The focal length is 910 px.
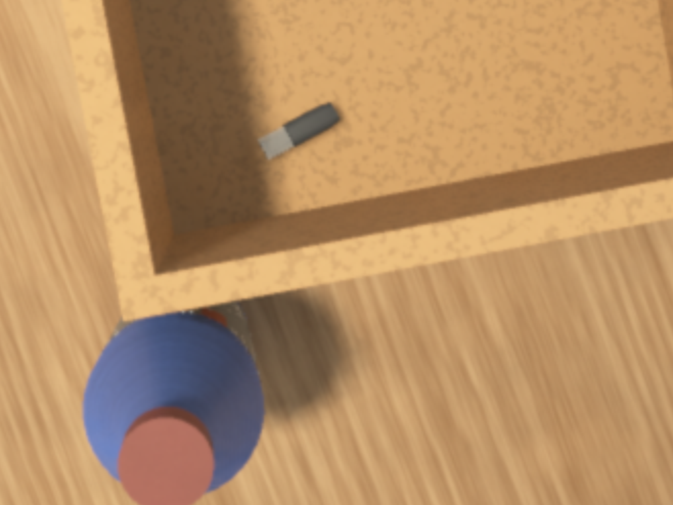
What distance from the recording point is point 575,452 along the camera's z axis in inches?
20.45

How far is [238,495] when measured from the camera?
1.629 feet

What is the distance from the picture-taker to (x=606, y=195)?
0.328 metres

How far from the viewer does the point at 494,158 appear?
493 millimetres

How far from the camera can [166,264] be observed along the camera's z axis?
337 mm

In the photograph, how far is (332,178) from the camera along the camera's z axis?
0.483 m

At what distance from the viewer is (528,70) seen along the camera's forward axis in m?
0.491

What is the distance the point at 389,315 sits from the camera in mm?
498
